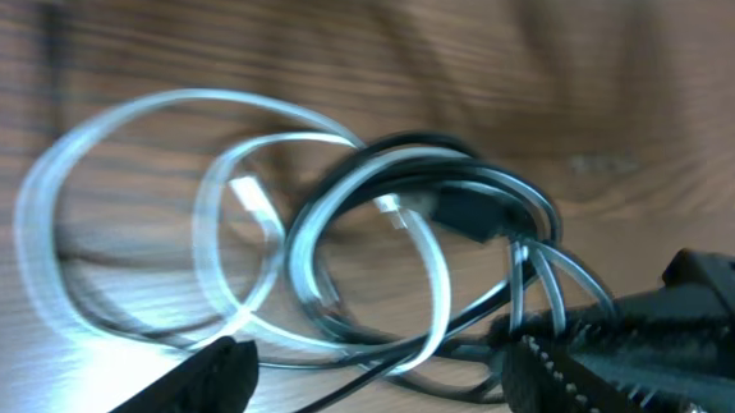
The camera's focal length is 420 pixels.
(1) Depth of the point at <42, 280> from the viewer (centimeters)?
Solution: Estimated at 17.3 centimeters.
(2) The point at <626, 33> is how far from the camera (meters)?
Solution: It's roughly 0.316 meters from the lens.
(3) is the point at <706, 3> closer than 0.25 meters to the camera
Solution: No
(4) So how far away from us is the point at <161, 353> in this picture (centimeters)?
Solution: I'd estimate 19.6 centimeters.
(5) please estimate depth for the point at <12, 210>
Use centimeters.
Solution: It's about 16.6 centimeters away.
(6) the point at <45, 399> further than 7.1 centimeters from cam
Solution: Yes
